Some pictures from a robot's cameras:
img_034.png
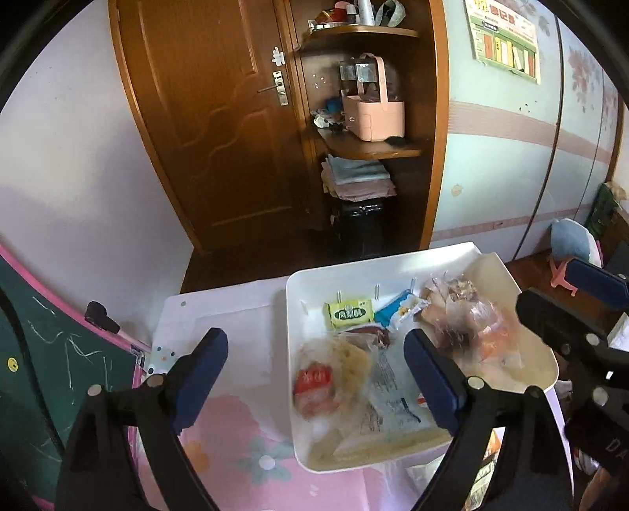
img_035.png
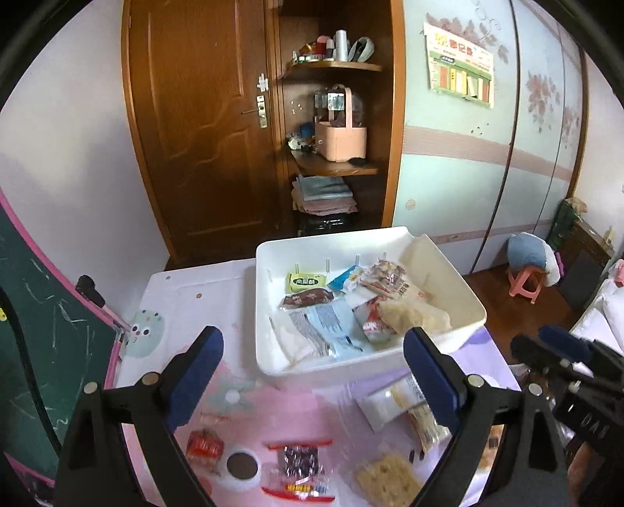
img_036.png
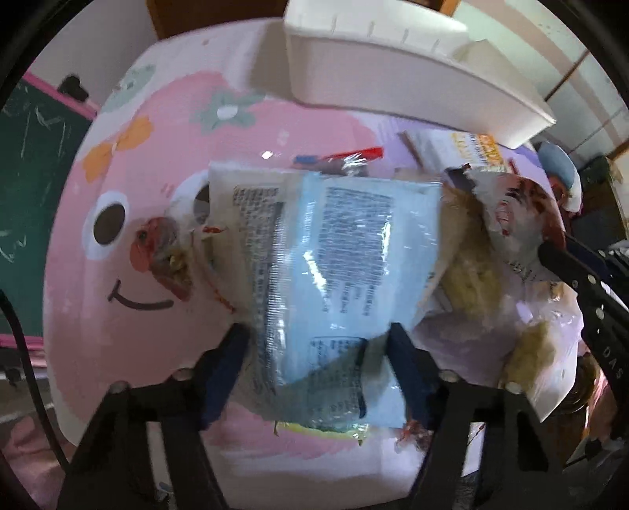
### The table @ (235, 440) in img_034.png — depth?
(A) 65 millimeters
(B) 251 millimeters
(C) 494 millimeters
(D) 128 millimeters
(B)

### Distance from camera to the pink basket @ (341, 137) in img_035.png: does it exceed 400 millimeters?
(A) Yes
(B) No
(A)

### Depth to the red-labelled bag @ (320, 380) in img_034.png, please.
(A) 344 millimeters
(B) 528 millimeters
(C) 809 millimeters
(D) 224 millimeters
(D)

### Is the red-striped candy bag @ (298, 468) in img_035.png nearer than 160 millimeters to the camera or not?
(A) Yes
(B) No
(B)

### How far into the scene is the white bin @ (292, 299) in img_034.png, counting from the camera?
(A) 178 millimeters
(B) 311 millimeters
(B)

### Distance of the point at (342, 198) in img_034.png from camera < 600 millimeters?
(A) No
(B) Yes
(A)

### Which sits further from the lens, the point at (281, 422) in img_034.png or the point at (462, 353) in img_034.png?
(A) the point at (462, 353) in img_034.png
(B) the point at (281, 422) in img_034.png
(B)

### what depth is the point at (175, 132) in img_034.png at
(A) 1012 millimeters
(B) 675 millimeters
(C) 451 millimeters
(A)

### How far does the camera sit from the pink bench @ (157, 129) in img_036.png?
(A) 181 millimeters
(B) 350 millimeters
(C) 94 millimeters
(A)

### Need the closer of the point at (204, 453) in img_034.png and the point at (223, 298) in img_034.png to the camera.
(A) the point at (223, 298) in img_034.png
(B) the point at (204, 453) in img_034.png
(B)

